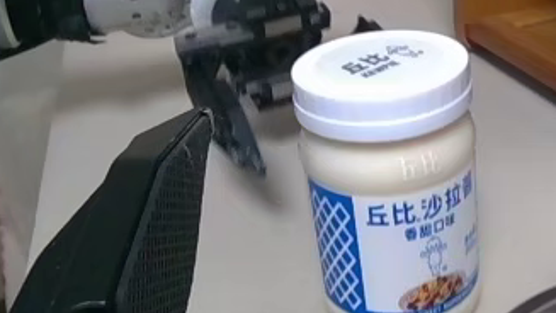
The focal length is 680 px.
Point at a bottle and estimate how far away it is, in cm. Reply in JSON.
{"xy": [386, 143], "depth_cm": 20.4}
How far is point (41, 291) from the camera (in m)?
0.067
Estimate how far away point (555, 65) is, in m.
0.370
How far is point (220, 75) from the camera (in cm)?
33.0
